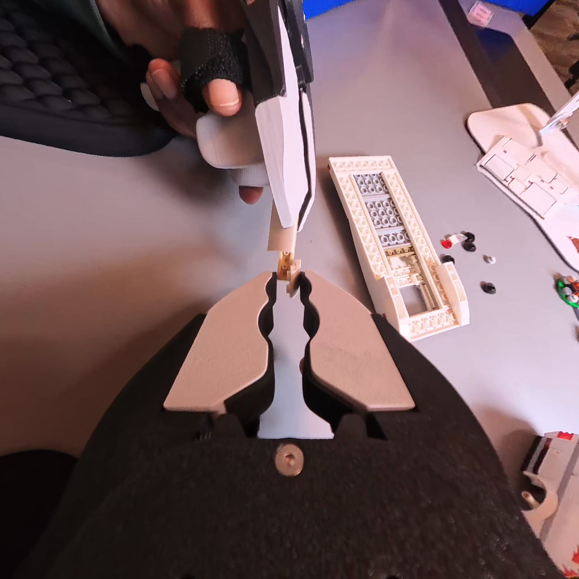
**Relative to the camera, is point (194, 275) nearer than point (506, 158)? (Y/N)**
Y

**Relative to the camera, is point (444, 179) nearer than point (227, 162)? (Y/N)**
N

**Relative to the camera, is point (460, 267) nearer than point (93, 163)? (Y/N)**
N

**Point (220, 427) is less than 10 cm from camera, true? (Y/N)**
Y

